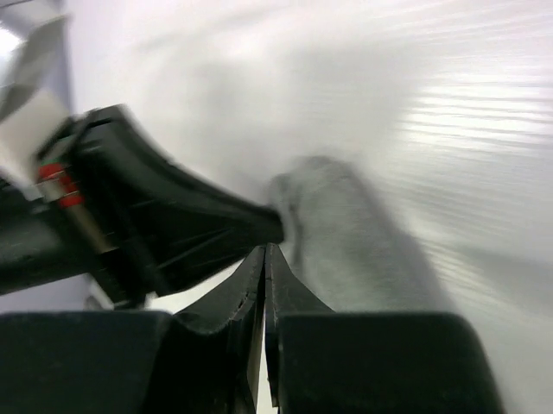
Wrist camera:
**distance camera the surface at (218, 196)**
About 0.202 meters.

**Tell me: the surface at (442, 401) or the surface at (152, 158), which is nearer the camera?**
The surface at (442, 401).

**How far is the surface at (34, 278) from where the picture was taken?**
About 0.168 meters.

